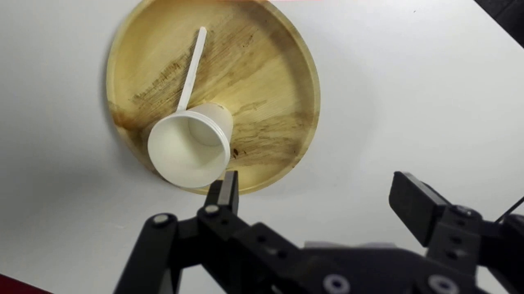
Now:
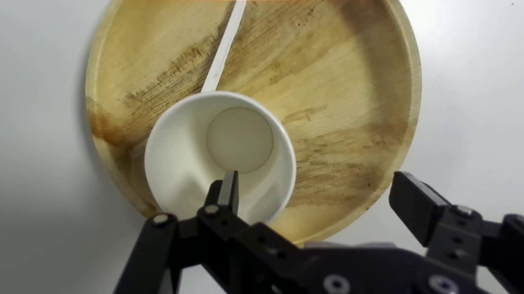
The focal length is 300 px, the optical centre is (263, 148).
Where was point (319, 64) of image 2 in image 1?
[259, 72]
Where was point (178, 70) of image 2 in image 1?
[166, 78]
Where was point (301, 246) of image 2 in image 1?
[254, 190]
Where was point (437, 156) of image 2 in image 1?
[357, 126]
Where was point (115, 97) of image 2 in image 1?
[126, 98]
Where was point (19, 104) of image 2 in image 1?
[63, 102]
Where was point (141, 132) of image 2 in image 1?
[146, 120]
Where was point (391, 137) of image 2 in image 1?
[306, 122]
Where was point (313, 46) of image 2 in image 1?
[254, 60]
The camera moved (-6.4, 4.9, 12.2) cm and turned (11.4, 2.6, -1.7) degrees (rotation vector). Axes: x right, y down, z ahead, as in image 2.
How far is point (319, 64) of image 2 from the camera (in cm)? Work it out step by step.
In image 1: (259, 72)
Lens distortion: small
Without the rotation = (259, 72) rotated by (-11.4, -2.6, 1.7) degrees = (247, 133)
Disparity in x = 247 - 319 = -72 px
Pixels from centre = 247 - 263 = -16 px
Depth = (focal length * move right - pixels from centre * move ahead) / disparity = (300 * (-6.4) - (-16) * 12.2) / (-72) = (-1920 - (-195.2)) / (-72) = -1724.8 / (-72) = 24.0 cm
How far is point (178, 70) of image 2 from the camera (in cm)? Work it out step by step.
In image 1: (166, 78)
Lens distortion: small
Without the rotation = (166, 78) rotated by (-11.4, -2.6, 1.7) degrees = (155, 135)
Disparity in y = 135 - 70 = 65 px
Pixels from centre = 135 - 148 = -13 px
Depth = (focal length * move down - pixels from centre * move ahead) / disparity = (300 * 4.9 - (-13) * 12.2) / 65 = (1470 - (-158.6)) / 65 = 1628.6 / 65 = 25.1 cm
